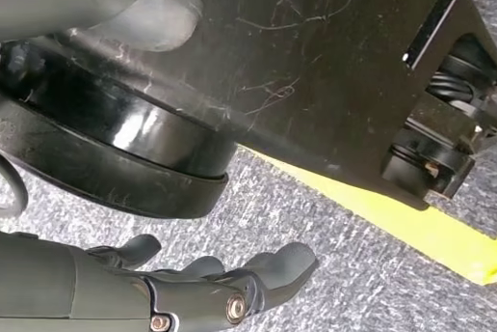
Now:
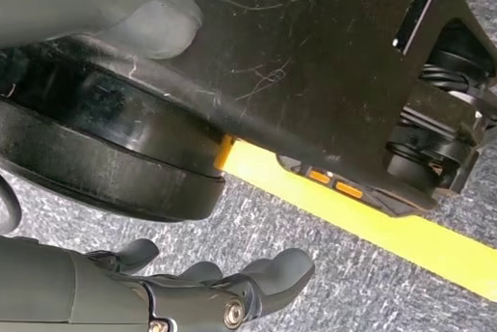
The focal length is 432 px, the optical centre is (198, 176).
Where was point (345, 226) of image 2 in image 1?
[340, 201]
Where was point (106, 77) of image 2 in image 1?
[121, 90]
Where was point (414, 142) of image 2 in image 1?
[415, 145]
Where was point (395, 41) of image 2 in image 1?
[405, 56]
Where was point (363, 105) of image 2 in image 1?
[367, 118]
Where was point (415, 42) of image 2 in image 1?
[425, 58]
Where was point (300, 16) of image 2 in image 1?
[314, 35]
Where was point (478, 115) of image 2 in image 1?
[477, 129]
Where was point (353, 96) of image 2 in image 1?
[359, 110]
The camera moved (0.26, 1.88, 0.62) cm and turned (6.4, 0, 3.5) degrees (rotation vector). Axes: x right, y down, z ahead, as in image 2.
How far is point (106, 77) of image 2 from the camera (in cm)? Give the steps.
Match in image 1: (121, 90)
Lens distortion: small
Corrected for the turn = (121, 90) rotated by (-6.4, 0, -3.5) degrees = (119, 144)
Parallax in y = 144 - 77 = 67 px
Pixels from centre = 144 - 176 = -32 px
Depth = (focal length · move down - pixels from centre · move ahead) / parallax = (432 · 1.88 - (-32) · 0.62) / 67 = (812.16 - (-19.84)) / 67 = 832 / 67 = 12.4 cm
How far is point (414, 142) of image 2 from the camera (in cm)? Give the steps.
Match in image 1: (415, 145)
Lens distortion: small
Corrected for the turn = (415, 145) rotated by (-6.4, 0, -3.5) degrees = (413, 180)
Parallax in y = 180 - 142 = 38 px
Pixels from centre = 180 - 176 = 4 px
Depth = (focal length · move down - pixels from centre · move ahead) / parallax = (432 · 1.88 - 4 · 0.62) / 38 = (812.16 - 2.48) / 38 = 809.68 / 38 = 21.3 cm
